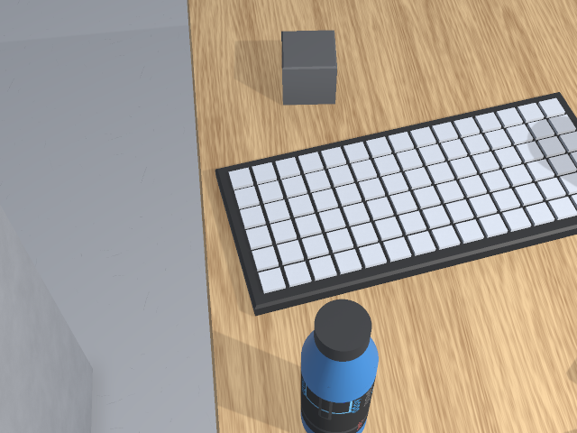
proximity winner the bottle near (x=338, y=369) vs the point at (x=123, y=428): The bottle near (x=338, y=369)
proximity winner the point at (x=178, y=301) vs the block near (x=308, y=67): The block near (x=308, y=67)
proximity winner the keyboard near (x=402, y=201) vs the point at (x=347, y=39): The keyboard near (x=402, y=201)
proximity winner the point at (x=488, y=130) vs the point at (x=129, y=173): The point at (x=488, y=130)
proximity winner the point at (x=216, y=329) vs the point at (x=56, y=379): The point at (x=216, y=329)
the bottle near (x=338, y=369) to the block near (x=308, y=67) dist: 30 cm
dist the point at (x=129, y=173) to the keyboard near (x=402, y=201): 129 cm
